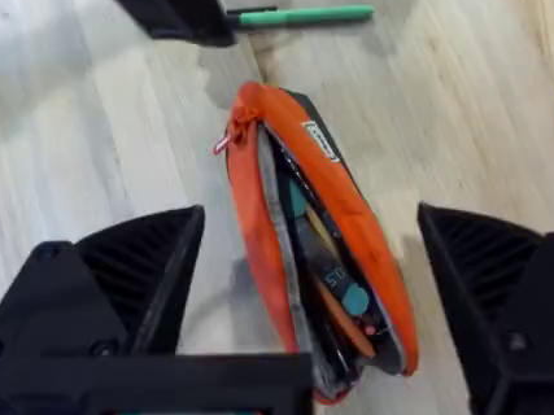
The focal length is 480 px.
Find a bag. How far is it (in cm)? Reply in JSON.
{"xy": [323, 269], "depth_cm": 34.5}
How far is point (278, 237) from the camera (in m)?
0.30
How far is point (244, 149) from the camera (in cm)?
31.5
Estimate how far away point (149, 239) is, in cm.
15.4
